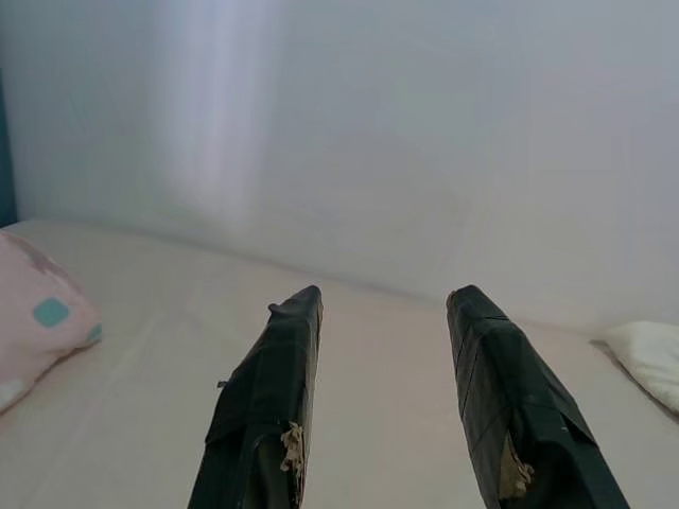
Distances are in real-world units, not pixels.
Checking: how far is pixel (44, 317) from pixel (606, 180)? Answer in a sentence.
A straight line from pixel (44, 317) to pixel (606, 180) would be 0.926 meters long.

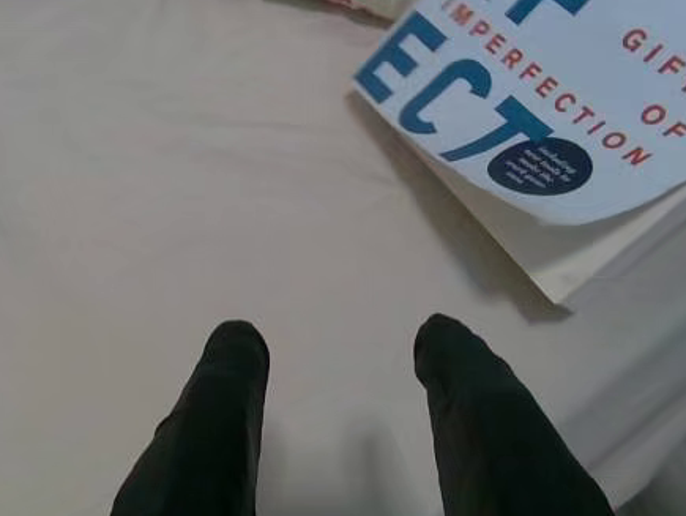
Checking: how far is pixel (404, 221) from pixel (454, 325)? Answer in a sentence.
A straight line from pixel (404, 221) to pixel (454, 325) would be 0.177 meters long.

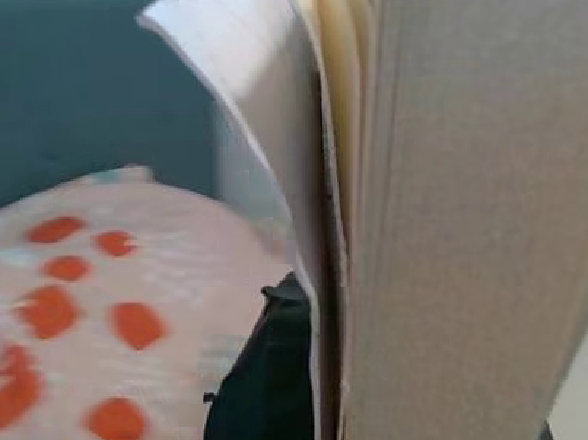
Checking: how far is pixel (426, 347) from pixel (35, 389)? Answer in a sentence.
A straight line from pixel (426, 347) to pixel (35, 389) would be 0.528 meters long.

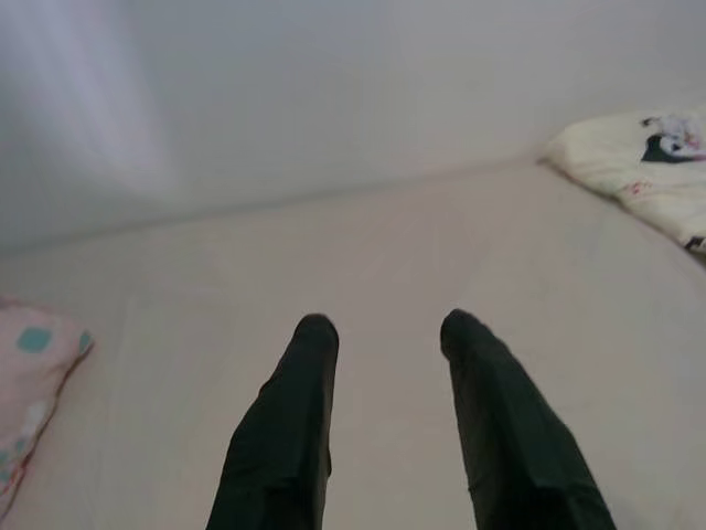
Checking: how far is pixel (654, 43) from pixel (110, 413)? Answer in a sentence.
A straight line from pixel (654, 43) to pixel (110, 413) would be 1.176 meters long.

